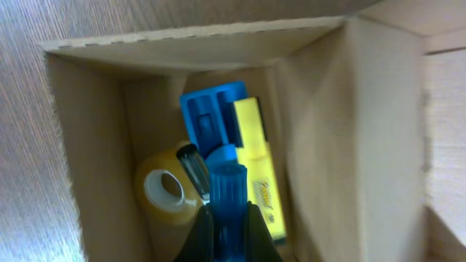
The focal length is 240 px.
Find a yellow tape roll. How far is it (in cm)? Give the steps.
Pixel: (172, 208)
Edge pixels: (149, 158), (181, 223)
Size in pixels = √((181 − 149)² + (223 − 158)²) = 72 px
True size ≈ 5.8 cm
Distance from the camera = focal length × true size ÷ size in pixels = 240 × 5.8 ÷ 72 = 19.3 cm
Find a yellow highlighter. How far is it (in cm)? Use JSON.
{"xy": [255, 156], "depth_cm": 17.6}
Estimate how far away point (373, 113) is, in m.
0.138
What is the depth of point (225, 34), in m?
0.107
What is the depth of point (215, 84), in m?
0.205
